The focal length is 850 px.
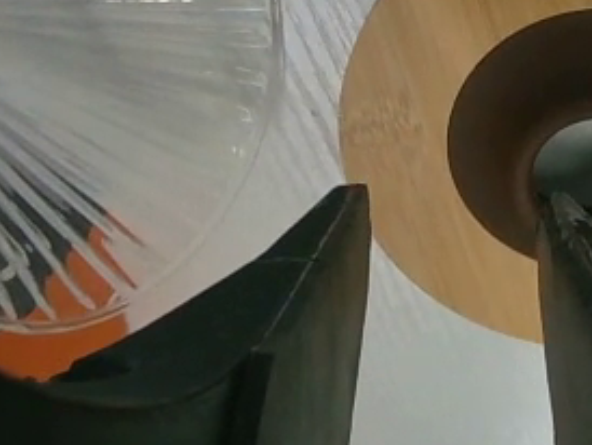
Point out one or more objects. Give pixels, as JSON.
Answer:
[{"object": "clear ribbed dripper", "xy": [65, 106]}]

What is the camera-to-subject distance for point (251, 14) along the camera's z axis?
0.20 m

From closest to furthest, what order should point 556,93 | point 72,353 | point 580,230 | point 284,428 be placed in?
1. point 284,428
2. point 580,230
3. point 556,93
4. point 72,353

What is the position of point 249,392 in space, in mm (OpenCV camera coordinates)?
(-3, 14, 73)

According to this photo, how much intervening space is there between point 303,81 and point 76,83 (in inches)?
2.33

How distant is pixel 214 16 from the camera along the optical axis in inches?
7.90

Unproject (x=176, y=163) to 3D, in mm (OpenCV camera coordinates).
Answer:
(-31, -16, 229)

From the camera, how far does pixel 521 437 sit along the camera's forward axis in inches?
10.04

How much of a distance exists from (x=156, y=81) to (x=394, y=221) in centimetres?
6.8

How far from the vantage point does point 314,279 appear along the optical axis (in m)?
0.10

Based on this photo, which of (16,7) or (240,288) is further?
(16,7)

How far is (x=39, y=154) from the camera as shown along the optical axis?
0.24 m

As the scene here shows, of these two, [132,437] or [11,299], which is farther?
[11,299]

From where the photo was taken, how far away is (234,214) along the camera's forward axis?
23.3cm

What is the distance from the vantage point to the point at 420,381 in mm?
252

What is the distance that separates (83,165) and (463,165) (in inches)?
4.11

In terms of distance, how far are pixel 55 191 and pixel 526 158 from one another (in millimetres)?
132

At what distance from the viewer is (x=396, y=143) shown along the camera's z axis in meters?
0.19
